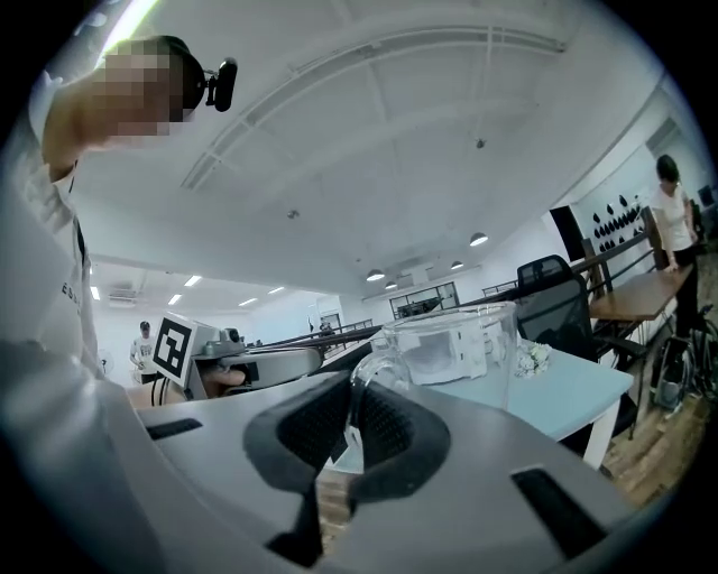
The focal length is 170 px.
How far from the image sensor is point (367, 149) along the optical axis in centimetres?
222.2

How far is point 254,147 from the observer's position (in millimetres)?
1647

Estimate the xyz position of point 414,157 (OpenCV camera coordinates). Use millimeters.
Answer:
(980, -2278, 2475)

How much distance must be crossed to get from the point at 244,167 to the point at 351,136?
160.1 centimetres

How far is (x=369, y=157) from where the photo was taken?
7.794ft

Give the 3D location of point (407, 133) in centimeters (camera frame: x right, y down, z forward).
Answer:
(75.2, -234.9, 202.1)

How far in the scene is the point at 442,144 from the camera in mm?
2213

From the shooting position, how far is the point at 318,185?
2.675 m

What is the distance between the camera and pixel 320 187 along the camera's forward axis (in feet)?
8.962

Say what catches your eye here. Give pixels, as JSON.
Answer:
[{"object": "cup", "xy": [451, 340]}]

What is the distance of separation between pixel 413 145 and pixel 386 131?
0.558 m

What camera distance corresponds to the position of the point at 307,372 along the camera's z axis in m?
0.158

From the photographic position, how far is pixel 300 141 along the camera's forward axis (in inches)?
72.44
